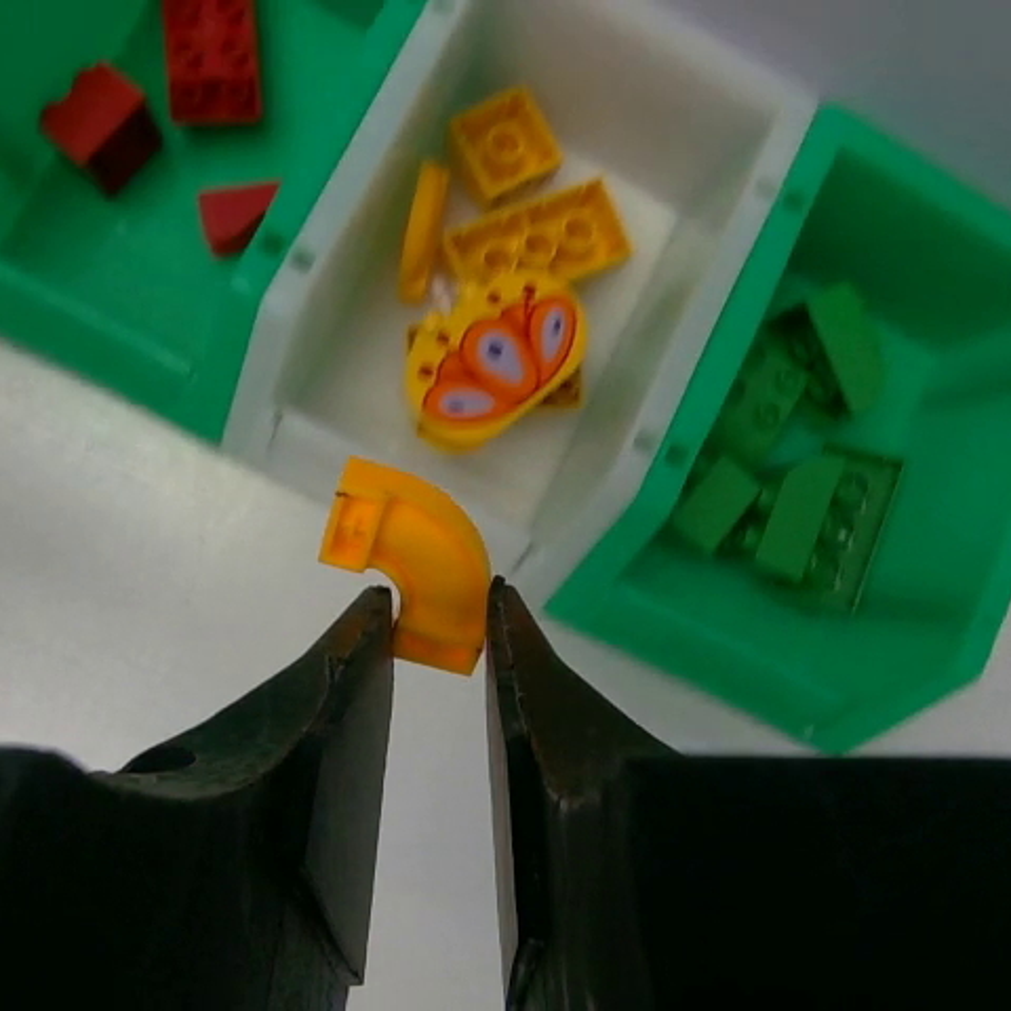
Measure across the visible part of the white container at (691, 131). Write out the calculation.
Real size ≈ 11.9 cm
Opposite edges: (332, 179), (700, 351)
Size in the image = √((700 − 332)² + (351 − 179)²) = 406 px
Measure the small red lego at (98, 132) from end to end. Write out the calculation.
Real size ≈ 3.2 cm
Opposite edges: (71, 160), (140, 91)
Size in the image = √((140 − 71)² + (160 − 91)²) = 98 px
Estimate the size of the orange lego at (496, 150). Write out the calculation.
Real size ≈ 3.6 cm
Opposite edges: (461, 168), (549, 124)
Size in the image = √((549 − 461)² + (168 − 124)²) = 98 px
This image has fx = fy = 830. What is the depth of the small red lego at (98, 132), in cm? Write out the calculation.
Distance = focal length × real size ÷ size in the image = 830 × 3.2 ÷ 98 = 27.1 cm
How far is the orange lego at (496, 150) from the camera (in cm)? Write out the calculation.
Distance = focal length × real size ÷ size in the image = 830 × 3.6 ÷ 98 = 30.5 cm
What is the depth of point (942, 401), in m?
0.319
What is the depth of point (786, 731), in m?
0.293
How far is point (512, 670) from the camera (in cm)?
10.2
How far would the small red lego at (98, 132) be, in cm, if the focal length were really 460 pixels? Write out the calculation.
Distance = focal length × real size ÷ size in the image = 460 × 3.2 ÷ 98 = 15.0 cm
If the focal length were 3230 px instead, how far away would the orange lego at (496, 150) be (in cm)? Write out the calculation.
Distance = focal length × real size ÷ size in the image = 3230 × 3.6 ÷ 98 = 118.7 cm
